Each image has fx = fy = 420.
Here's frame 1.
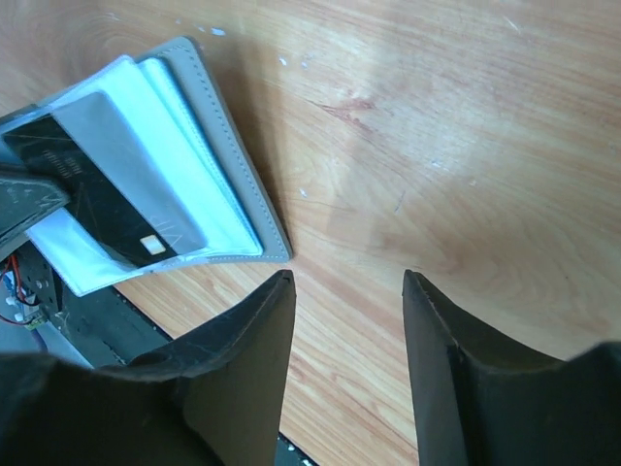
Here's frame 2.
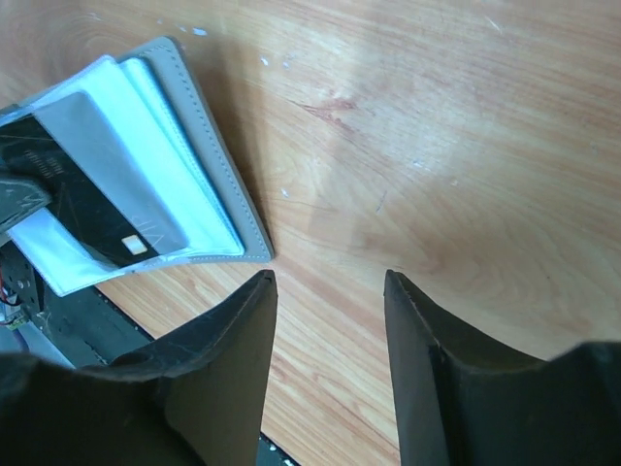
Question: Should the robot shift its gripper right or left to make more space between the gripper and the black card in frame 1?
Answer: right

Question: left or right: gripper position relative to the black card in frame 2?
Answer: right

